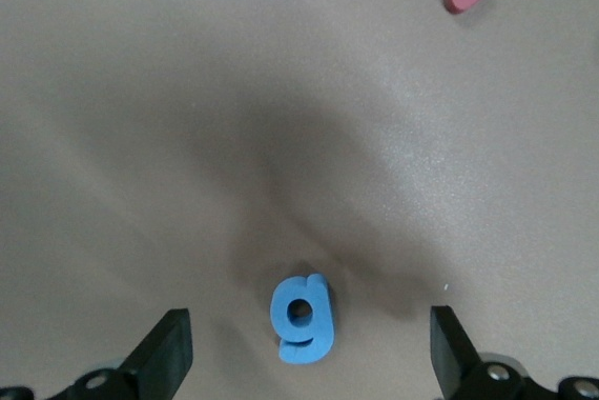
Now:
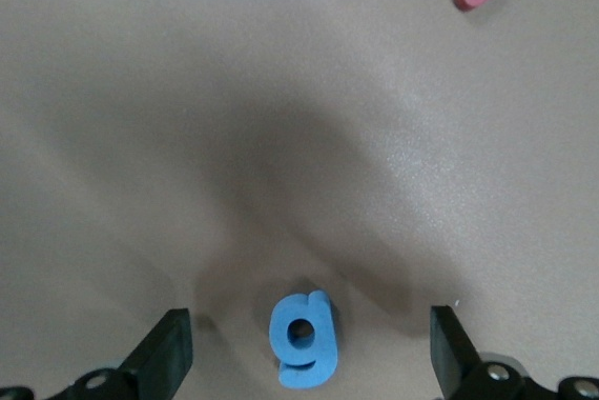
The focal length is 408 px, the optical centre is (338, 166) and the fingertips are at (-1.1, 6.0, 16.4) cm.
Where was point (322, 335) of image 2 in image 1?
[319, 315]
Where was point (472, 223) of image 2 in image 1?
[460, 212]
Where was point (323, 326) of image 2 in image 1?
[320, 307]
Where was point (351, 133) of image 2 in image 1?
[348, 127]
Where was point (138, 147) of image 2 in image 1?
[150, 139]
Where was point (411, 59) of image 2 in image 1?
[404, 58]
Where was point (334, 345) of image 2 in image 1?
[330, 324]
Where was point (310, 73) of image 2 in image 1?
[310, 70]
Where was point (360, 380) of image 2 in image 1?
[355, 357]
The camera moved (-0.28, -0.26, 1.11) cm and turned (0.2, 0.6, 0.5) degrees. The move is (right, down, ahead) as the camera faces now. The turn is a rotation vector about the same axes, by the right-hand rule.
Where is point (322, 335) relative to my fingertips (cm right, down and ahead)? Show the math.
Match in image 1: (319, 315)
Lens distortion: small
With the camera's turn undone = (319, 315) rotated by (-0.2, -0.6, -0.5) degrees = (316, 317)
Disparity in y = 317 - 335 = -18 px
Pixels from centre = 317 - 166 = 151 px
Depth = (focal length * move down - pixels from centre * move ahead) / disparity = (408 * (-0.26) - 151 * 1.11) / (-18) = (-106.08 - 167.61) / (-18) = -273.69 / (-18) = 15.2 cm
Right of the camera = (x - centre x) * depth / focal length = (322 - 338) * 15.2 / 408 = -0.6 cm
Down from the camera = (y - centre y) * depth / focal length = (335 - 166) * 15.2 / 408 = 6.3 cm
From the fingertips = (right, down, depth) - fingertips = (-0.6, 6.3, 15.2) - (-1.1, 6.0, 16.4) = (0.5, 0.3, -1.2) cm
Between the fingers? yes
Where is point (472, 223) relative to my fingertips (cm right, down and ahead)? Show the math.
Match in image 1: (460, 212)
Lens distortion: small
With the camera's turn undone = (460, 212) rotated by (-0.2, -0.6, -0.5) degrees = (456, 212)
Disparity in x = 456 - 472 = -16 px
Pixels from centre = 456 - 338 = 118 px
Depth = (focal length * move right - pixels from centre * move ahead) / disparity = (408 * (-0.28) - 118 * 1.11) / (-16) = (-114.24 - 130.98) / (-16) = -245.22 / (-16) = 15.3 cm
Right of the camera = (x - centre x) * depth / focal length = (472 - 338) * 15.3 / 408 = 5.0 cm
Down from the camera = (y - centre y) * depth / focal length = (223 - 166) * 15.3 / 408 = 2.1 cm
From the fingertips = (right, down, depth) - fingertips = (5.0, 2.1, 15.3) - (-1.1, 6.0, 16.4) = (6.1, -3.9, -1.1) cm
Between the fingers? no
